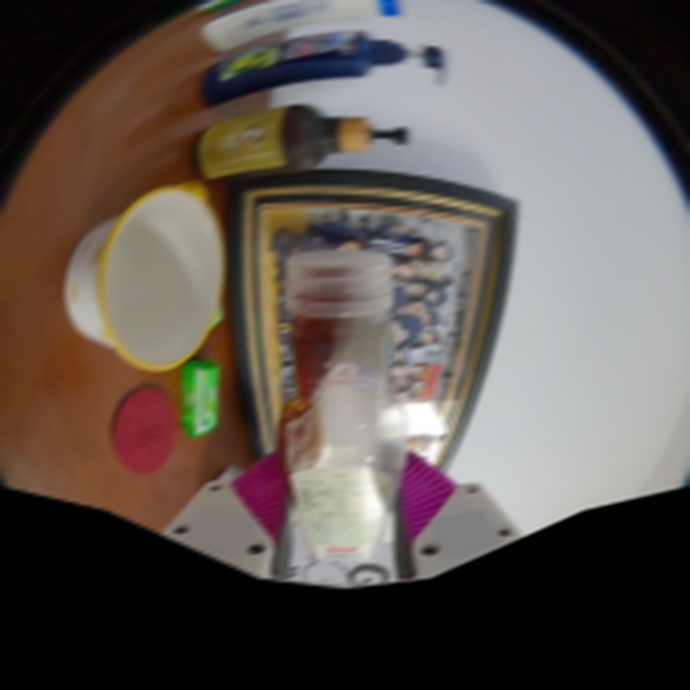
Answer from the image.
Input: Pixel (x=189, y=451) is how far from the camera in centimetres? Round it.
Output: 26cm.
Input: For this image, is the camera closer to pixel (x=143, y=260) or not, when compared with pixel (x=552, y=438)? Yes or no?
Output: Yes.
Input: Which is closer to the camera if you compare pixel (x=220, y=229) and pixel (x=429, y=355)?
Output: Pixel (x=220, y=229).
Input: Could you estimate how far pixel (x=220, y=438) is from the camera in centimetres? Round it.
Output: 32cm.
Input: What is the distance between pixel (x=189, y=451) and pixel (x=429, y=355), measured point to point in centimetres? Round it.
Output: 33cm.
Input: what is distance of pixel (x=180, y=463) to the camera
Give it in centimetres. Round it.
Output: 24cm.
